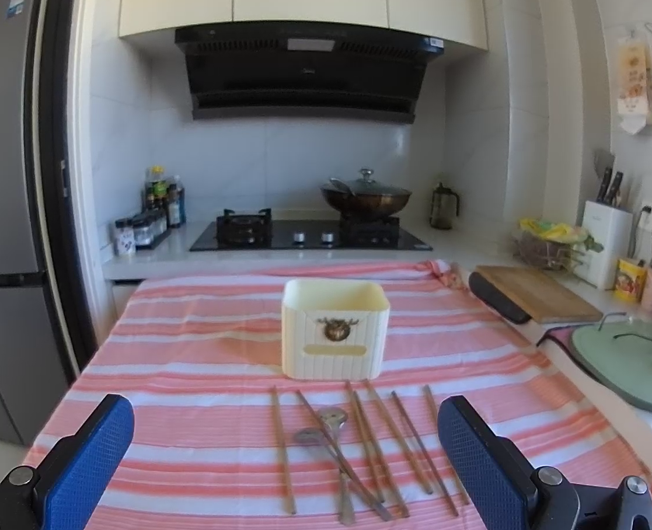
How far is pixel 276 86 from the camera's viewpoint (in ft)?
3.959

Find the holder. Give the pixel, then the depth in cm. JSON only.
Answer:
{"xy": [334, 329], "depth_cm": 51.6}

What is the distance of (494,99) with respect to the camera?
1.077 metres

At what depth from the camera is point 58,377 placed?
894 millimetres

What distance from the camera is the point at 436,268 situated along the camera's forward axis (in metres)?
0.987

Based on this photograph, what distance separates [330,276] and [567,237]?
0.719 m

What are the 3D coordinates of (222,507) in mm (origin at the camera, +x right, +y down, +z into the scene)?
(-103, 253, 304)

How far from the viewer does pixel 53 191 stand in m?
0.726

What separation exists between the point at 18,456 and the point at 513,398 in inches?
68.56

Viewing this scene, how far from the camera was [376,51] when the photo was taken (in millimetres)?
1113

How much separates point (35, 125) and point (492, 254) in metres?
1.425

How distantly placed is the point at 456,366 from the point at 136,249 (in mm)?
943

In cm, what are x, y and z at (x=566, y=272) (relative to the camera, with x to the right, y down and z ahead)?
(76.9, 0.7, 96.4)

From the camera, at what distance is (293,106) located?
1288mm

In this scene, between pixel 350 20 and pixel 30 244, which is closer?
pixel 30 244

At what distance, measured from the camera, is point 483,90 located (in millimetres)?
1128

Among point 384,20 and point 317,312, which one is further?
point 384,20

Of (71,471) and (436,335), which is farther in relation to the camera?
(436,335)
